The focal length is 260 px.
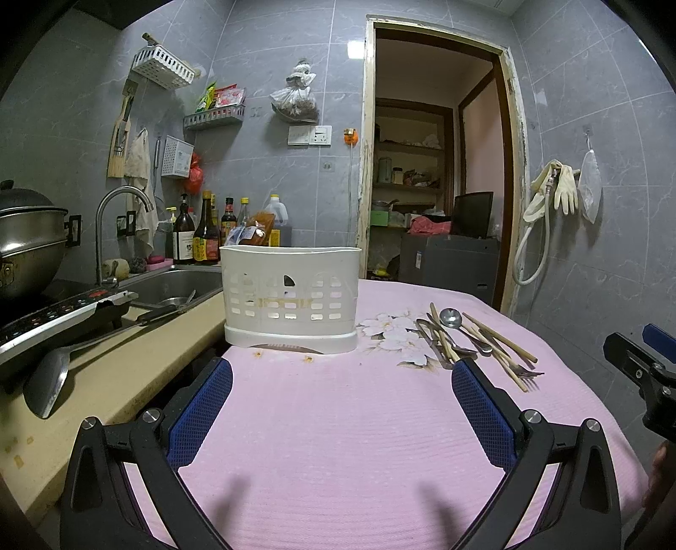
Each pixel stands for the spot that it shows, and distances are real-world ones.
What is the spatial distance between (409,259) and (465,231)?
0.456 m

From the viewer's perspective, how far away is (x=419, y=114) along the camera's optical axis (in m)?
1.942

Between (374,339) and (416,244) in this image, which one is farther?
(416,244)

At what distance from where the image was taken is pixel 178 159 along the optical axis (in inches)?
29.70

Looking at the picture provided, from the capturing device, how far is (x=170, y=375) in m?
0.242

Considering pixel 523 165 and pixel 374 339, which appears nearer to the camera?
pixel 374 339

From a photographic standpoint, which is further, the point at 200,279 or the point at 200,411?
the point at 200,279

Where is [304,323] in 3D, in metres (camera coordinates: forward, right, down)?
(0.317, -0.043, 0.047)

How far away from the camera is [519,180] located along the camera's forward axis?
0.898 m

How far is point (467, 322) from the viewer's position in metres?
0.446

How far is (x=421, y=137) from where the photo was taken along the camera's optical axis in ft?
6.713

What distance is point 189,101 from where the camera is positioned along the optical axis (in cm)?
78.3

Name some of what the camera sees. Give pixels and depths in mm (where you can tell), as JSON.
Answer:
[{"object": "beige counter", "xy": [85, 381]}, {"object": "white slotted utensil holder", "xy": [290, 292], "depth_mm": 307}, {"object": "steel pot", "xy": [25, 241]}, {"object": "sink", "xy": [169, 288], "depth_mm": 745}, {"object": "pink cloth-covered table", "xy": [338, 432], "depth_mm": 186}, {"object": "metal spatula", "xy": [51, 377]}]

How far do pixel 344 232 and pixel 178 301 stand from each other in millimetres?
662

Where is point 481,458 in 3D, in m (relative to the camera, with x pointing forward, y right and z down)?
(0.146, 0.111, 0.135)

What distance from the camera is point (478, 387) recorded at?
3.31 inches

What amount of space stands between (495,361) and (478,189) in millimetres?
1752

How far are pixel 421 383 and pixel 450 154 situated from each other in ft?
7.536
